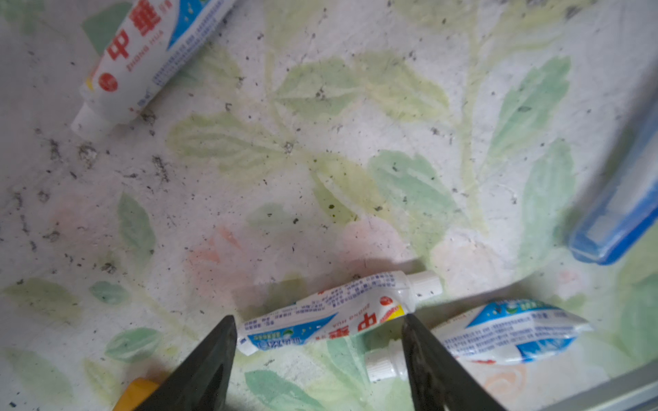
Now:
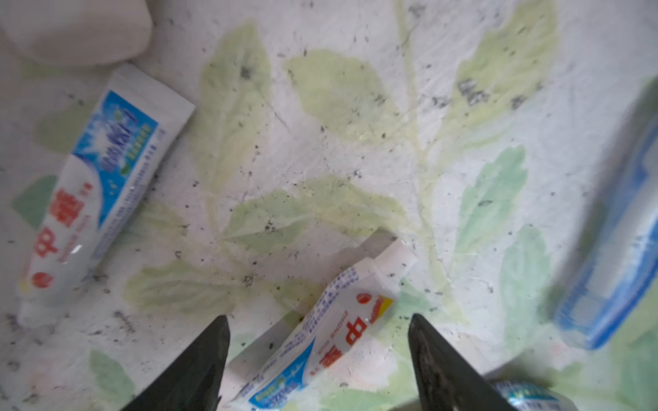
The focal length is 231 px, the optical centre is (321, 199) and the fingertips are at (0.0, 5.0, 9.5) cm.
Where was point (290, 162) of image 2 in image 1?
[353, 31]
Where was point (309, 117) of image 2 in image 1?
out of view
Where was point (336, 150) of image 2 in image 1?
[397, 27]
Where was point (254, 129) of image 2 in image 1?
out of view
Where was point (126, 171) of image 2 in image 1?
[205, 0]
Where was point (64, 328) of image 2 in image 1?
[101, 165]
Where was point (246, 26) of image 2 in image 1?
out of view
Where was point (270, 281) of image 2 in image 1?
[309, 151]
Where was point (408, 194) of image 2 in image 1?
[455, 85]
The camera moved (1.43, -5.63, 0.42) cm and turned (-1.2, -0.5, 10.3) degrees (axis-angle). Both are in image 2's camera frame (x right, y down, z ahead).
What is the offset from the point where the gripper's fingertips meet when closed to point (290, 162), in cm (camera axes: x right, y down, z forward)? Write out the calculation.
Same point in image 1: (353, 31)
Lens distortion: small
With the camera's turn undone = (353, 31) rotated by (1.2, 0.5, -10.3) degrees = (324, 20)
Parallax in y = 20 - 162 = -142 px
Pixels from centre = 20 - 199 = -179 px
Depth = (focal length · move down - pixels from centre · move ahead) / parallax = (231 · (-5.63) - (-179) · 0.42) / (-142) = (-1300.53 - (-75.18)) / (-142) = -1225.35 / (-142) = 8.6 cm
Right of the camera = (x - centre x) · depth / focal length = (290 - 321) · 8.6 / 231 = -1.2 cm
Down from the camera = (y - centre y) · depth / focal length = (162 - 199) · 8.6 / 231 = -1.4 cm
From the fingertips = (right, down, depth) - fingertips = (-1.2, -1.4, 8.6) - (0.0, 5.0, 9.5) = (-1.2, -6.4, -0.9) cm
Between the fingers? no
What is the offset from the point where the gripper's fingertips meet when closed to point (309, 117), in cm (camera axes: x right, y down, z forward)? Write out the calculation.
Same point in image 1: out of view, so can't triangulate
Depth ≈ 8.9 cm
Right of the camera ≈ -0.5 cm
Down from the camera ≈ -2.9 cm
From the fingertips = (right, down, depth) - fingertips = (-0.5, -2.9, 8.9) - (0.0, 5.0, 9.5) = (-0.5, -7.9, -0.6) cm
Between the fingers? no
